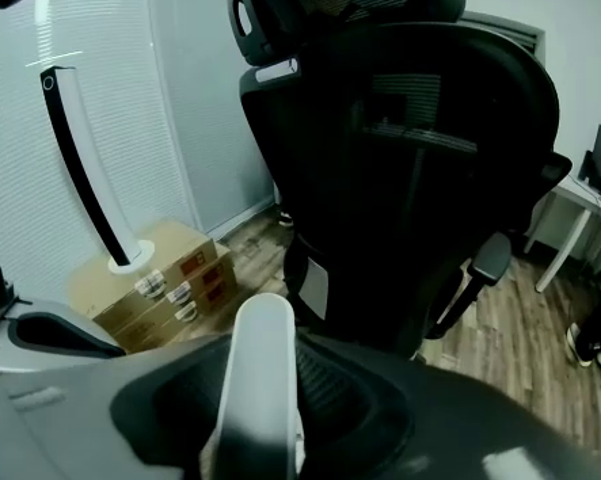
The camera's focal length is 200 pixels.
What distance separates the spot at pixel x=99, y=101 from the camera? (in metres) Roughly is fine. Around 0.55m.
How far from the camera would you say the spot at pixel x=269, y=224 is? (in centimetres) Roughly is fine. Close to 173cm.
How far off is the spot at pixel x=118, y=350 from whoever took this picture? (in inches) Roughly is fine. The depth is 4in.
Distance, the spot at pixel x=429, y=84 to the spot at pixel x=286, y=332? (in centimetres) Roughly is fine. Just about 20cm.
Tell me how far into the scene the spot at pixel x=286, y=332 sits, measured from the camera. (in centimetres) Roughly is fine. Roughly 9cm.
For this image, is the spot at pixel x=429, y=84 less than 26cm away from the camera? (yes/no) yes
